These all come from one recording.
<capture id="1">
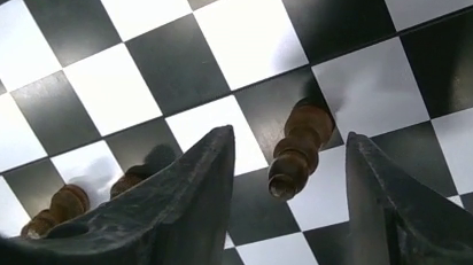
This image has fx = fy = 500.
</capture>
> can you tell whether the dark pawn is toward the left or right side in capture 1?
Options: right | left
right
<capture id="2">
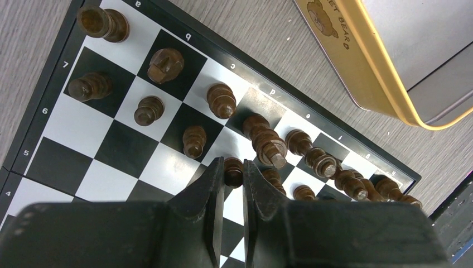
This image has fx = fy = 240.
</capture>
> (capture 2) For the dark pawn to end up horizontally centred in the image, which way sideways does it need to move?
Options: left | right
right
